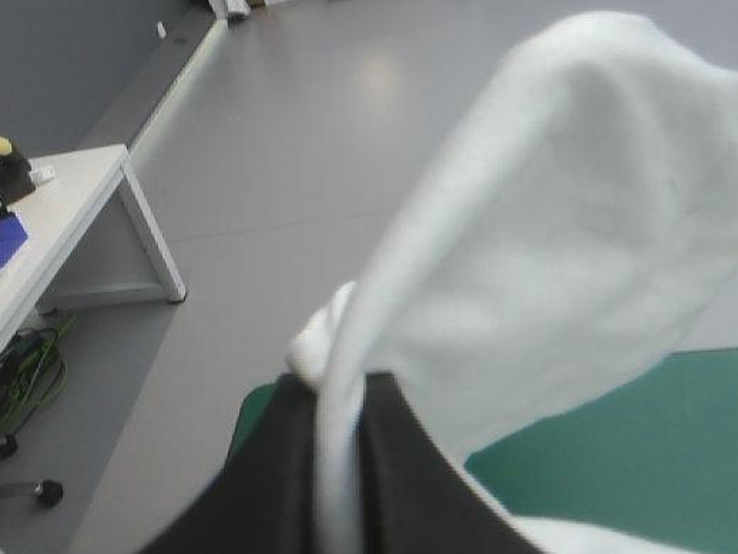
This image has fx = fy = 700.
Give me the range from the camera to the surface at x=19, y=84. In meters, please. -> 3.271 meters
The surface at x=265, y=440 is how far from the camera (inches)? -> 3.6 inches
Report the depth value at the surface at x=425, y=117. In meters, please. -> 3.280 meters
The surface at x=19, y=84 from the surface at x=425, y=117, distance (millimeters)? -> 1941 millimeters
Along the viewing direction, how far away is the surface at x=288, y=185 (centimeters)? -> 304.8 centimeters
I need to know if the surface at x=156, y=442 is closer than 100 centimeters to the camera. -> No
